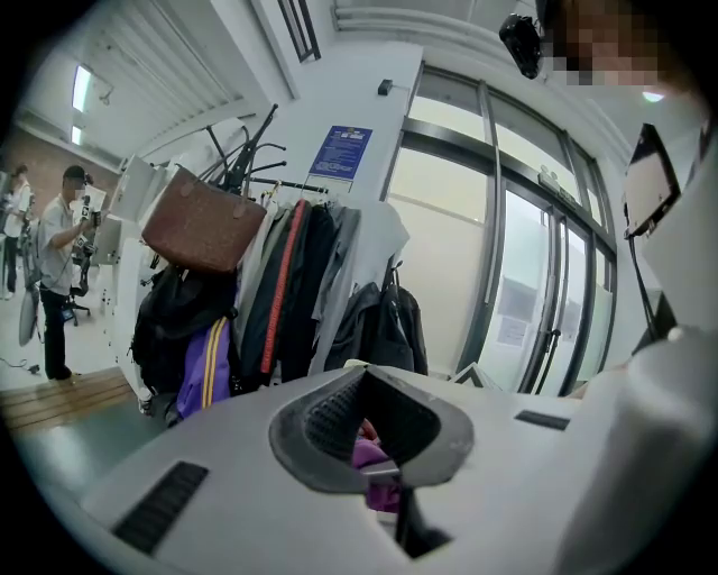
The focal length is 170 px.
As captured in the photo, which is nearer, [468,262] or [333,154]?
[333,154]

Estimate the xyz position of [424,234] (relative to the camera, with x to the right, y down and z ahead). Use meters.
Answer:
(0.475, -0.382, 1.203)

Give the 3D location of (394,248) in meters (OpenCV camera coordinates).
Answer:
(0.147, -0.162, 0.739)

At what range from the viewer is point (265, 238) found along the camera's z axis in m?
0.580

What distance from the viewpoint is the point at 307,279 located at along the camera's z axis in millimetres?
570

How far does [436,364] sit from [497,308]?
64.7 centimetres

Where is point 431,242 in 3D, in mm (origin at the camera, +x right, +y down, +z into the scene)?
(523, -321, 1196)

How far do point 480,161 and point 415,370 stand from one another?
1786 mm

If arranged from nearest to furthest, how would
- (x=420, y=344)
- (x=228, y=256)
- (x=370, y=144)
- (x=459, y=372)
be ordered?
(x=228, y=256) < (x=420, y=344) < (x=370, y=144) < (x=459, y=372)

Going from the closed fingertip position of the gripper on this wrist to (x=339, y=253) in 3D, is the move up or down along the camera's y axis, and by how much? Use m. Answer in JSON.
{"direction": "up", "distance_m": 0.160}

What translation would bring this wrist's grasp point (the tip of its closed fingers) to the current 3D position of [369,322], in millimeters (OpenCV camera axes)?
(24, 92, 529)

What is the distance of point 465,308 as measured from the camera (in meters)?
1.151

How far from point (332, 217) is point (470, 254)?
1.104 metres

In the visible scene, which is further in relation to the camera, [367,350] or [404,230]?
[404,230]

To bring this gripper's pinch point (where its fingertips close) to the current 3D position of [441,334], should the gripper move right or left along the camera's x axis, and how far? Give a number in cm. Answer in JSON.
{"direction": "right", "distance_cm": 58.2}

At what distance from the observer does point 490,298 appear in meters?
1.092

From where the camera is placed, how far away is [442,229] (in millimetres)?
1197

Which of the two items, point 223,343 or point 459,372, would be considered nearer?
point 223,343

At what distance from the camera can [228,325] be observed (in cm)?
49.6

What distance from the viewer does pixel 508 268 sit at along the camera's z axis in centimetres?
111.6

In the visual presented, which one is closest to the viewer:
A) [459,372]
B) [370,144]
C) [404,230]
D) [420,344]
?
[420,344]

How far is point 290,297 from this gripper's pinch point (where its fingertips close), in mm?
503

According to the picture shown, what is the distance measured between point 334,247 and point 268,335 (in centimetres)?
37.5

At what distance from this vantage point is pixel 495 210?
108.5cm

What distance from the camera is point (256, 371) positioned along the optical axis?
48.3cm

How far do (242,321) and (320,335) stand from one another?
28.1 centimetres

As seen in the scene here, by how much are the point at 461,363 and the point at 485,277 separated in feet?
2.163
